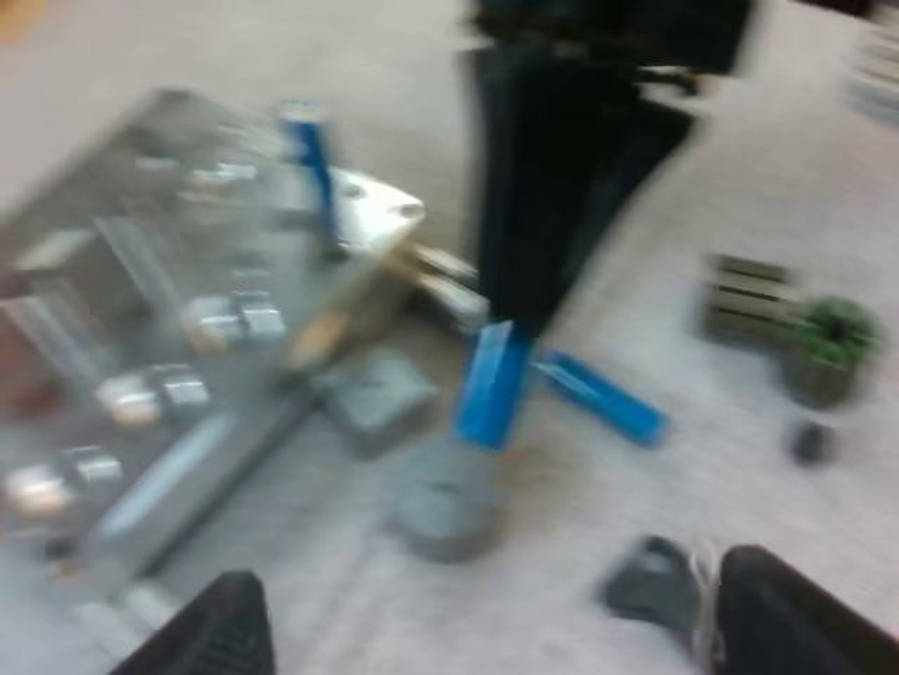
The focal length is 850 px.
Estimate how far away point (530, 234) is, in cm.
21.8
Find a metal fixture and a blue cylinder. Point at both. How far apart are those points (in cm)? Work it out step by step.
Metal fixture: at (155, 373), depth ≈ 38.1 cm
Blue cylinder: at (492, 384), depth ≈ 24.3 cm
Difference in the image plane ≈ 14.5 cm
Depth difference = 38.1 - 24.3 = 13.8 cm
Total distance = √(difference in the image plane² + depth difference²) = √(14.5² + 13.8²) = 20.0 cm
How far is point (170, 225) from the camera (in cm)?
42.7
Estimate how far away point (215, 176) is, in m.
0.445
